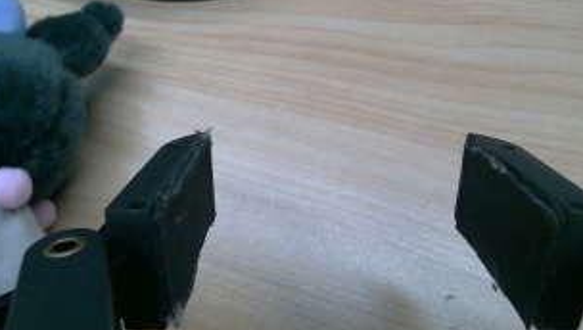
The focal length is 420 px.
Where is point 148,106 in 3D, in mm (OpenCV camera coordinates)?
(-55, -23, 161)

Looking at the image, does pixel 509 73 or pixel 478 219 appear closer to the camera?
pixel 478 219

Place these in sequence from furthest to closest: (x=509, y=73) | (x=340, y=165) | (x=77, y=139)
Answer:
(x=509, y=73)
(x=340, y=165)
(x=77, y=139)

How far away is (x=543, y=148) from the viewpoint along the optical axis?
15.2 cm

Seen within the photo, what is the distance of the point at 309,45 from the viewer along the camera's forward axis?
0.18 metres

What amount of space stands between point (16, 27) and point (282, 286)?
0.372 feet

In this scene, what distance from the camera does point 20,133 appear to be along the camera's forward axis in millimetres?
108

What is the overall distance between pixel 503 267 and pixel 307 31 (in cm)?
13.8

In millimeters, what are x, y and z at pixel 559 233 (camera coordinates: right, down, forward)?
(42, 11, 64)

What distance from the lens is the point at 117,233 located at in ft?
0.22

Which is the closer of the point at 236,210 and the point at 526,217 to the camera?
the point at 526,217

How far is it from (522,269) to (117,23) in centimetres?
15.1

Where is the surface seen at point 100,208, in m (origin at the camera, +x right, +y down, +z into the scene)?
(-0.062, 0.014, 0.137)

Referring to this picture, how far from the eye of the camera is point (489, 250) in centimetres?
8.3

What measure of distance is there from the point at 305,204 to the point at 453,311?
0.178 ft

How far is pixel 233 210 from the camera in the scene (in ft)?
0.45

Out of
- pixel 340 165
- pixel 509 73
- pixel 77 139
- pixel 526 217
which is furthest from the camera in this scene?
pixel 509 73

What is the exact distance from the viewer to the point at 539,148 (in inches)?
5.98

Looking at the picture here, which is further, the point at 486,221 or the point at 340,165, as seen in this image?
the point at 340,165

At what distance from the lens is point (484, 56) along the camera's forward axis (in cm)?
17.8

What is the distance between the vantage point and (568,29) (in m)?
0.19

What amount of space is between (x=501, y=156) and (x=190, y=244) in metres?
0.06

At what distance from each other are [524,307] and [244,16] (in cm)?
16.4
